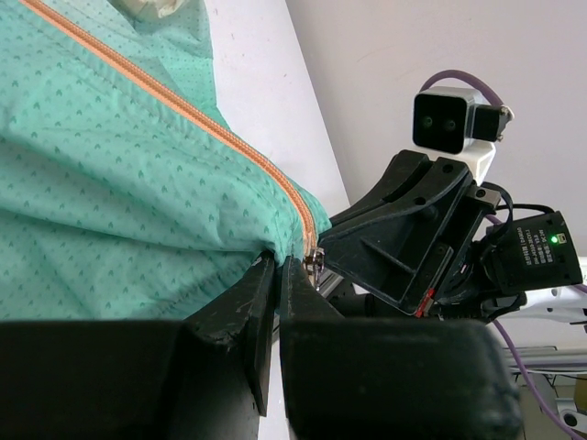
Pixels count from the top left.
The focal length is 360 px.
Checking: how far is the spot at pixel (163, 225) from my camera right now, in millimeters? Roughly 139 millimeters from the viewpoint.
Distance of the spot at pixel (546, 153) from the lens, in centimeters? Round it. About 63 centimeters from the camera.
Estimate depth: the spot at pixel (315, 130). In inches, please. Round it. 28 inches, roughly.
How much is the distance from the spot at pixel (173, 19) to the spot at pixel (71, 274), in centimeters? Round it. About 29 centimeters.
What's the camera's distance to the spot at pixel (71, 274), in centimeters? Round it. I'd estimate 15 centimeters.
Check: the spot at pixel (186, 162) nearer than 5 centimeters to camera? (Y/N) N
